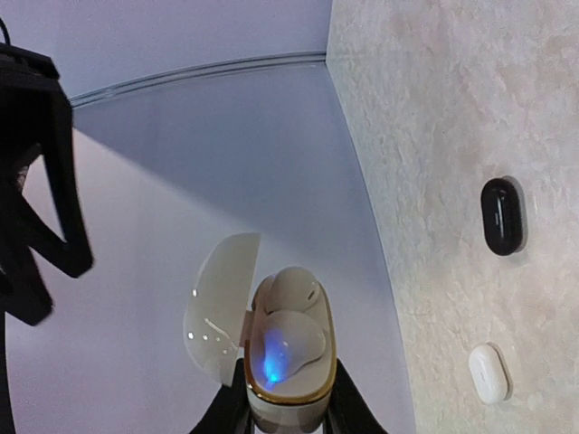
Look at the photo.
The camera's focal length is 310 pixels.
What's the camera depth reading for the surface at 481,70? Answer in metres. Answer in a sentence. It's about 0.223 m away.
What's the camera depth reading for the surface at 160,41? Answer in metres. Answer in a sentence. It's about 0.700 m away.
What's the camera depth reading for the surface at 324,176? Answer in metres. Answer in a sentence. It's about 0.689 m away.
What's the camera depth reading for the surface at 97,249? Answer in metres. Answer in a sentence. It's about 0.623 m away.
